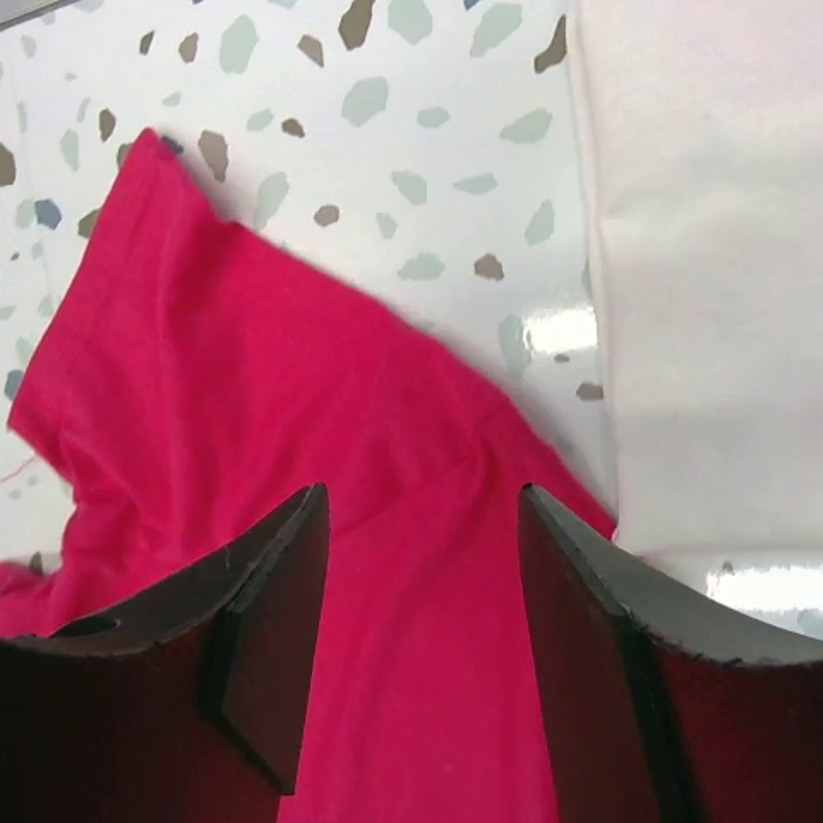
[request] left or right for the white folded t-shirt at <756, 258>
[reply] right
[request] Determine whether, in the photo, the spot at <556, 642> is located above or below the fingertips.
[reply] below
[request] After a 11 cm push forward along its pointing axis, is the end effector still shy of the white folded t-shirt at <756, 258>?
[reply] no
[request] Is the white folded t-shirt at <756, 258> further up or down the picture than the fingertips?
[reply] up
